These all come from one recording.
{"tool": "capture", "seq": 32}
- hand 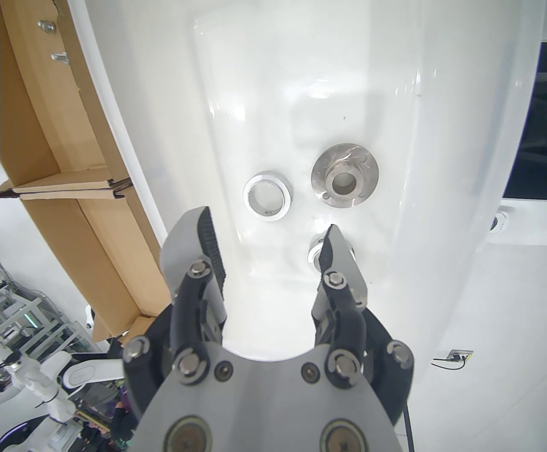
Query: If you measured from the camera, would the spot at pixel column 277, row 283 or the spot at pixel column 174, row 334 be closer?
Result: spot at pixel column 174, row 334
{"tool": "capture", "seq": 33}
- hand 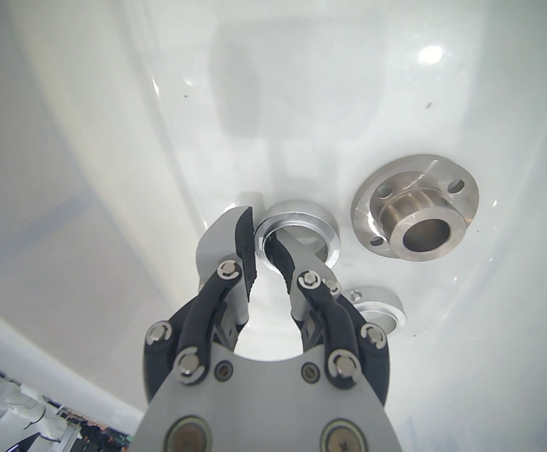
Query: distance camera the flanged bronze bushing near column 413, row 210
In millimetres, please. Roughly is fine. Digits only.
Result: 82
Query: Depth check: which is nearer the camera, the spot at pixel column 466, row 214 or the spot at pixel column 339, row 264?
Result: spot at pixel column 466, row 214
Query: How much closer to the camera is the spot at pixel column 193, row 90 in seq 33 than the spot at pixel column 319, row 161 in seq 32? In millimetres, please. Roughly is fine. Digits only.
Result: 89
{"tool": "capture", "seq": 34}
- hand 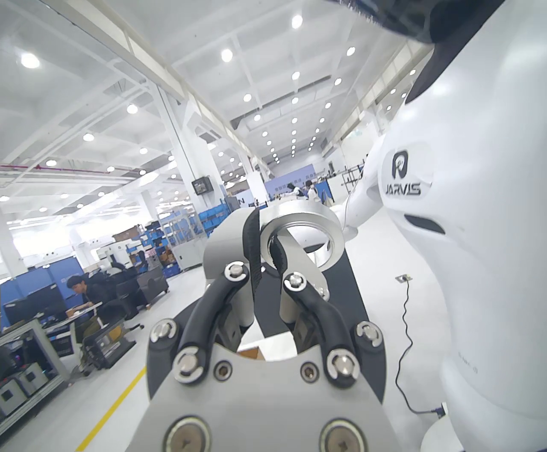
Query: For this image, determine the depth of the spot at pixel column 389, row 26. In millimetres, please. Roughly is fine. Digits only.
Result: 236
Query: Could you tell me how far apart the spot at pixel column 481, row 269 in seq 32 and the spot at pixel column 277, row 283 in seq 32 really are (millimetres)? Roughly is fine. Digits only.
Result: 1077
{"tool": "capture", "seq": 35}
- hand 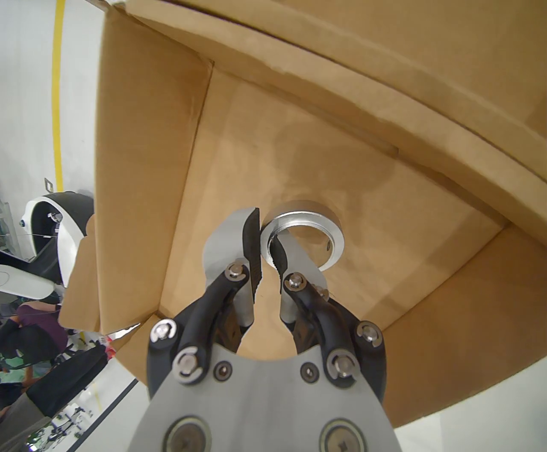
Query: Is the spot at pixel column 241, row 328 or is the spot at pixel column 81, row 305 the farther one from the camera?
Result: spot at pixel column 81, row 305
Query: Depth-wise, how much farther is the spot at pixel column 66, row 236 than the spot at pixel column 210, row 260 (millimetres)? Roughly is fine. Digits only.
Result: 998
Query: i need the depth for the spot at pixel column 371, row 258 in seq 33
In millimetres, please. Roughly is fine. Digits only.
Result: 127
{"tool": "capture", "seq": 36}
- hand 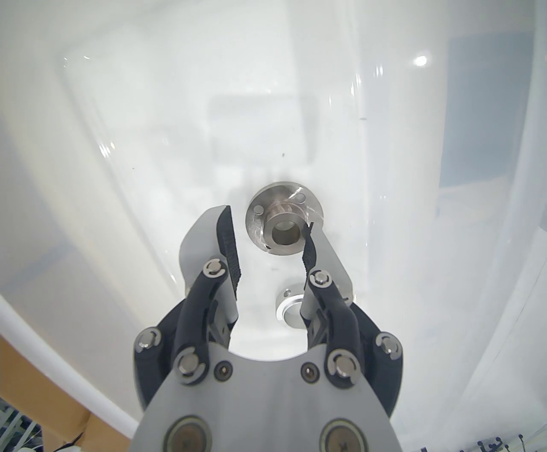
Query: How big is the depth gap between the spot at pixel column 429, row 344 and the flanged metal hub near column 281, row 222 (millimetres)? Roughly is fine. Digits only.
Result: 86
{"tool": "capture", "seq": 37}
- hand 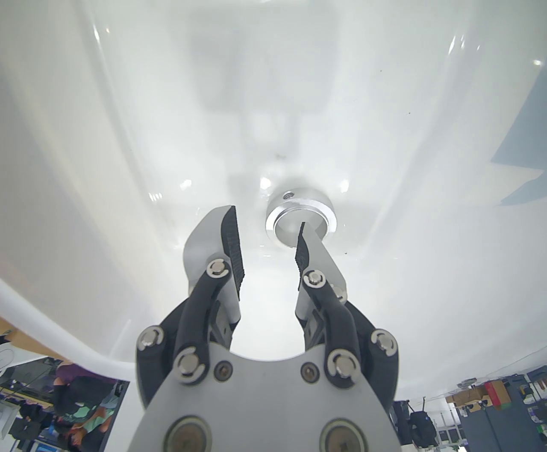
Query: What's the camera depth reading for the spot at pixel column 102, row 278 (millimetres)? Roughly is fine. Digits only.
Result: 188
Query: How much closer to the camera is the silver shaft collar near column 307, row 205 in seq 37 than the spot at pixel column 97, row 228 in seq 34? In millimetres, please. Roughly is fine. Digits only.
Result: 6396
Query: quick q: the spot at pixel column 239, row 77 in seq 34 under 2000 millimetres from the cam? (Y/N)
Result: N
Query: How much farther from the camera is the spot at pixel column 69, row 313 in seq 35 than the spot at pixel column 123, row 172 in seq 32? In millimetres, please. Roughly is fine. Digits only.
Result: 54
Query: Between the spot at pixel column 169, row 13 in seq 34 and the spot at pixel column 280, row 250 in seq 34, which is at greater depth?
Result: spot at pixel column 169, row 13 in seq 34
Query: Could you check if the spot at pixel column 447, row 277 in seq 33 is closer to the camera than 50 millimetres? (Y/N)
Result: N
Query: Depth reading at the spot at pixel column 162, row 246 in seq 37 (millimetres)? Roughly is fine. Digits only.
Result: 181
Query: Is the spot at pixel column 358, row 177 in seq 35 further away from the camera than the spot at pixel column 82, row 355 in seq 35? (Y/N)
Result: N
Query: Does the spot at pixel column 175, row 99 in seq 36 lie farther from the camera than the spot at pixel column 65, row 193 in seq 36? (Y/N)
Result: N
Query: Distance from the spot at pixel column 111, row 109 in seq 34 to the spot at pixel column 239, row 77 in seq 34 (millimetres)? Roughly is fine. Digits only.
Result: 3422
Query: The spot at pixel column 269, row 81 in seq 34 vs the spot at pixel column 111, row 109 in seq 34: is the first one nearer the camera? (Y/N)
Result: N
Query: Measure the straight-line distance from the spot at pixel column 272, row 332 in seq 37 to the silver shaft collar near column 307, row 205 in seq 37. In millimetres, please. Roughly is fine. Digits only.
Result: 224
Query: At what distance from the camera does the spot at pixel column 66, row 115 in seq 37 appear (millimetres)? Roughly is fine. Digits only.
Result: 112
